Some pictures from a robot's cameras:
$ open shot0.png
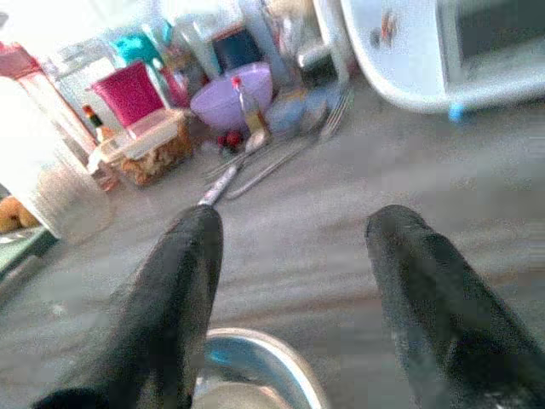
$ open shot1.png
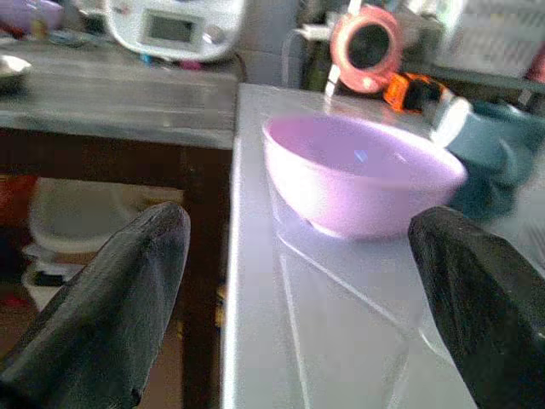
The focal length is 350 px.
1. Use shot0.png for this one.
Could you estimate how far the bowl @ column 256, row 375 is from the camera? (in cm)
I'd estimate 17.4 cm.
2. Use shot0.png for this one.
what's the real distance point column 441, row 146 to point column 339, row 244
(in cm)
They're about 12.1 cm apart.
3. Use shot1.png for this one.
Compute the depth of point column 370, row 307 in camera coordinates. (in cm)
Depth: 18.5 cm.
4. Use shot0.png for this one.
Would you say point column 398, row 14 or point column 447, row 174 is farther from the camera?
Probably point column 398, row 14.
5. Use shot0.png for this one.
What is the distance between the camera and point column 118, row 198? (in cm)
Maybe 47.8 cm.
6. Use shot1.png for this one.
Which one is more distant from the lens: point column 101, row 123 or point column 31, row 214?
It would be point column 31, row 214.
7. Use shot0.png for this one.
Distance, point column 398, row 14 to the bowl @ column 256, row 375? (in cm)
I get 29.5 cm.
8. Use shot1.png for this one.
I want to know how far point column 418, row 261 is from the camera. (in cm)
That's 9.6 cm.
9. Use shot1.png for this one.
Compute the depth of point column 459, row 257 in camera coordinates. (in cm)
Somewhere near 7.4 cm.
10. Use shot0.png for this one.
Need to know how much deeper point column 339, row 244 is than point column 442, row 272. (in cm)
16.1 cm.
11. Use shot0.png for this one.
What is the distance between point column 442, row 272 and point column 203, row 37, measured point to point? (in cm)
Around 58.0 cm, point to point.
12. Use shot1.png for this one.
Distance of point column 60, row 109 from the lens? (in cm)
Its depth is about 39.9 cm.
